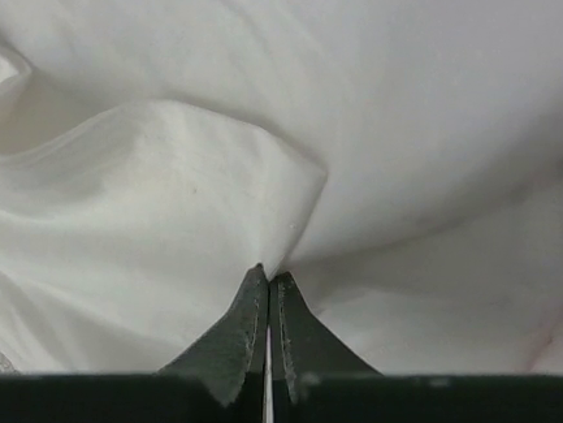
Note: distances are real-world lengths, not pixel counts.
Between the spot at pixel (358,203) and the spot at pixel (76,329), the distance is 14 centimeters.
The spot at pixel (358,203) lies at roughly 14 centimeters from the camera.
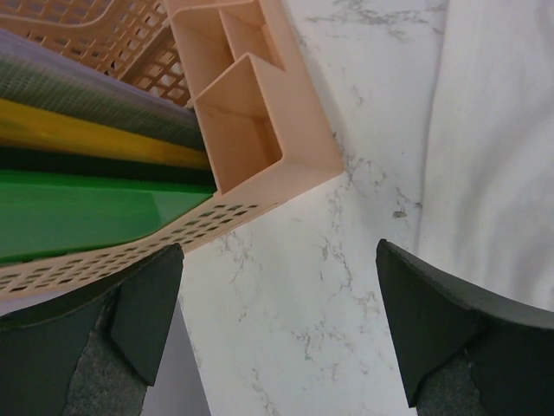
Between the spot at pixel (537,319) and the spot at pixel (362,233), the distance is 21 centimeters.
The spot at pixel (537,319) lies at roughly 7 centimeters from the camera.
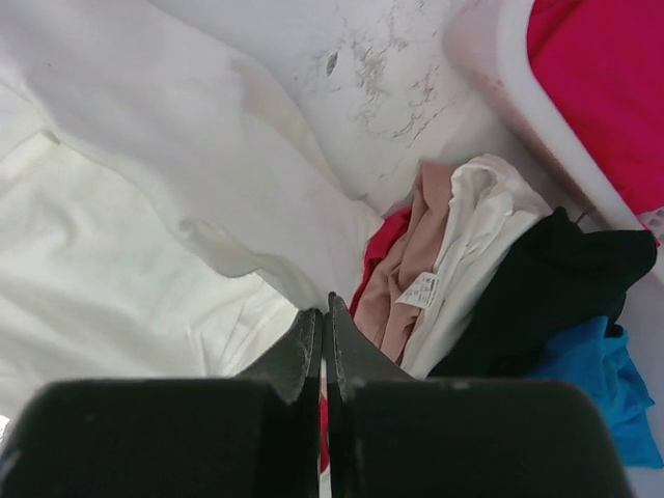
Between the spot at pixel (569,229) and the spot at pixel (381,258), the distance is 12 centimeters.
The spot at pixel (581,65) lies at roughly 28 centimeters from the camera.
